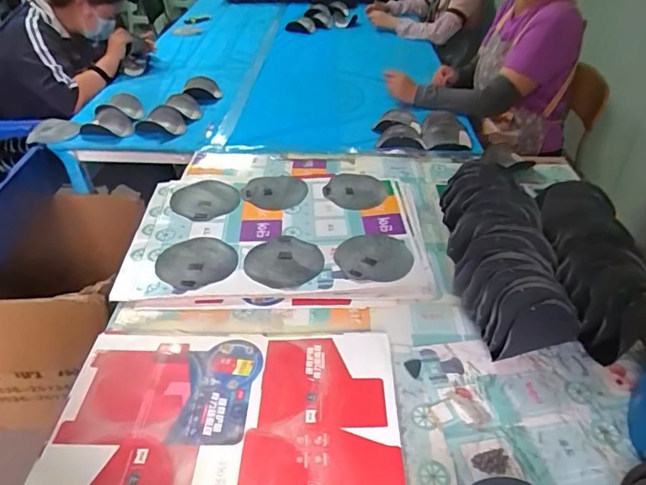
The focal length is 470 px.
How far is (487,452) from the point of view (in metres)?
0.633

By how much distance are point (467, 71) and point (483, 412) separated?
5.237 ft

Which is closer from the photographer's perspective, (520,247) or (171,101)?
(520,247)

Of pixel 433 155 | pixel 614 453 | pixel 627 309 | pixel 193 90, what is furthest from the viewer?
pixel 193 90

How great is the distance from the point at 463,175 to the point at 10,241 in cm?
117.4

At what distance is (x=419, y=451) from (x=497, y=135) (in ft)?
4.375

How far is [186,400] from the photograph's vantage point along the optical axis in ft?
2.268

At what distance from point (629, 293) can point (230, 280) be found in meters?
0.682

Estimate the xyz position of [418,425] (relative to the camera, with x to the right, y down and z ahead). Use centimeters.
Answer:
(13.6, 25.9, 66.5)

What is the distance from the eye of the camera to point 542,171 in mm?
1315

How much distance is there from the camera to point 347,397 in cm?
68.4

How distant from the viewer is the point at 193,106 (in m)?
1.509

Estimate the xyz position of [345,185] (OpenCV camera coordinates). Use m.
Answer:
(0.057, -0.140, 1.161)

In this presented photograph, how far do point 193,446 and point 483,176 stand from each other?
0.785 m

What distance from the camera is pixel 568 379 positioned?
73.8 centimetres

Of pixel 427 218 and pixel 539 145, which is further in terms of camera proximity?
pixel 539 145

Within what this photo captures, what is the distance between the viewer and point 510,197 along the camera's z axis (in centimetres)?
94.4

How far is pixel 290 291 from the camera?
0.864 m

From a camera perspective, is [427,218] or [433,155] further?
[433,155]

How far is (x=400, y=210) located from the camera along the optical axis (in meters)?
1.056

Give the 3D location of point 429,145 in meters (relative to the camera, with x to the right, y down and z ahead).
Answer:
(0.323, -0.293, 1.413)

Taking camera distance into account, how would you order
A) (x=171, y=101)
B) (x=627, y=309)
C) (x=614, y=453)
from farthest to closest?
(x=171, y=101) → (x=627, y=309) → (x=614, y=453)

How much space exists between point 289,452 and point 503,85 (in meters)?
1.420
